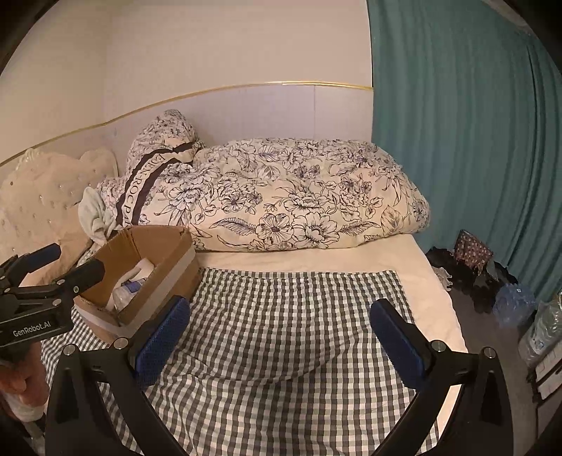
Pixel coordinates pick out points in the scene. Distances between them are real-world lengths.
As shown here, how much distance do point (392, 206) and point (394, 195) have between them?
1.85 inches

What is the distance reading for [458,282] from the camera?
1.131 meters

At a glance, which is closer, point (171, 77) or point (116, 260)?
point (116, 260)

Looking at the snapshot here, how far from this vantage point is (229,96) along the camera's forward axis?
1074 millimetres

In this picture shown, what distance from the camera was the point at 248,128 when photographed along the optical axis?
3.826 feet

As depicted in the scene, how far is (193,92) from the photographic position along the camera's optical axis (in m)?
1.077

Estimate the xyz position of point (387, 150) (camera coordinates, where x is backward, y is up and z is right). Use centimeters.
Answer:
(-113.4, 51.7, 64.9)

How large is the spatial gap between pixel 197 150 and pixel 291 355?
1036 mm

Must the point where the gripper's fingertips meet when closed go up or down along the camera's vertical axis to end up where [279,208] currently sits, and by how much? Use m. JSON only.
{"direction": "up", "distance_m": 0.113}

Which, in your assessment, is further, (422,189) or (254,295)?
(422,189)

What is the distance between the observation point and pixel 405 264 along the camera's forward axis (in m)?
0.532

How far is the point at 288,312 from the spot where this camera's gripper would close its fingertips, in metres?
0.334

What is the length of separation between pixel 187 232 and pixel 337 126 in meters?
1.022

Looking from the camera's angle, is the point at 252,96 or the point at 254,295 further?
the point at 252,96

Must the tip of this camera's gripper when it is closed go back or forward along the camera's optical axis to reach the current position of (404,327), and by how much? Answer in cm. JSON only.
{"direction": "back", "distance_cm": 4.9}

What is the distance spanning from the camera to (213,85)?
1.045m

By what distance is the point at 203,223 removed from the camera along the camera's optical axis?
23.34 inches

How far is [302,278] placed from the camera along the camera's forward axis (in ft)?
1.672

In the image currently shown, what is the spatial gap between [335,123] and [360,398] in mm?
1224

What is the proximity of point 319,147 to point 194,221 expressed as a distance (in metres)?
0.538

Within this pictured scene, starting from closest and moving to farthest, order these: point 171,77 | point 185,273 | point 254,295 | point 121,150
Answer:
point 185,273 < point 254,295 < point 171,77 < point 121,150

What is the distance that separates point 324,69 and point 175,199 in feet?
3.379

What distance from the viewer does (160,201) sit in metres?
0.599

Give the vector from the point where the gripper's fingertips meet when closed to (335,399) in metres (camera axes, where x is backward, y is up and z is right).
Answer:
(-0.134, -0.223, 0.085)

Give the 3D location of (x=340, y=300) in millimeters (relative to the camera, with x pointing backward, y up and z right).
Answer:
(-442, -140, 130)

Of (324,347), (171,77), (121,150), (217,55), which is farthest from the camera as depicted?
(121,150)

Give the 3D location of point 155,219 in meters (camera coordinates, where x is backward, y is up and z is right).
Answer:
(-0.590, 0.051, -0.389)
